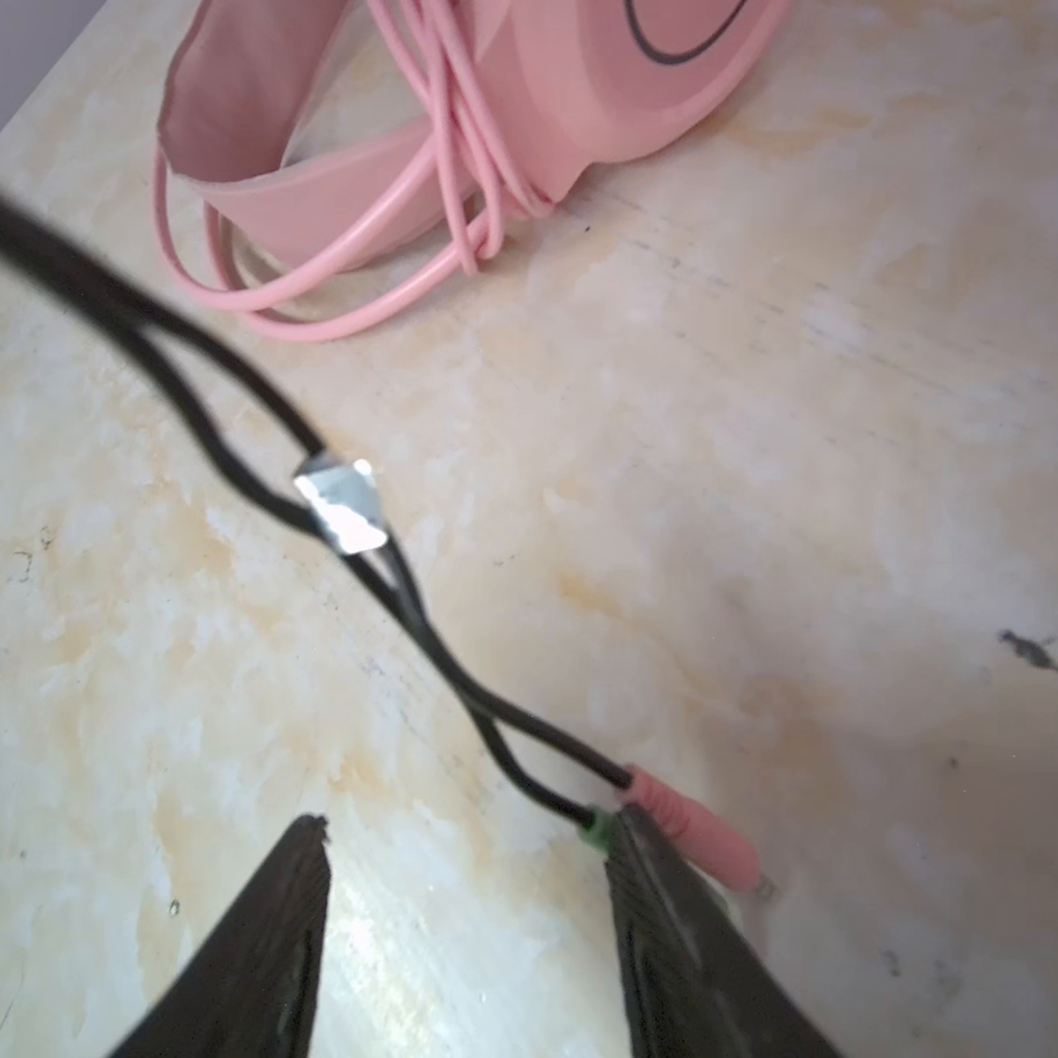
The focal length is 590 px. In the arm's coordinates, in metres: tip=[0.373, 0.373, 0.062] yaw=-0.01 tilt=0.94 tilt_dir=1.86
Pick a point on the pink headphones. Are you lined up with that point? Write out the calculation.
Pink headphones: at (552, 85)
Going straight down, the gripper lands at: (535, 822)
Offset right in the picture ≈ 0.027 m
Offset up in the picture ≈ 0.143 m
Picture right, in the arm's axes = (cos(yaw), sin(yaw)) = (cos(-0.01), sin(-0.01)) = (1.000, -0.010)
Picture up, in the arm's axes = (-sin(yaw), cos(yaw)) = (0.010, 1.000)
Move = offset right × picture right + offset up × picture up = 0.027 × (1.000, -0.010) + 0.143 × (0.010, 1.000) = (0.028, 0.143) m
Target = tip + move = (0.373, 0.373) + (0.028, 0.143) = (0.401, 0.516) m
Distance to move = √(0.028² + 0.143²) = 0.146 m
Lined up (within 0.02 m)? 0.146 ≥ 0.02, so no
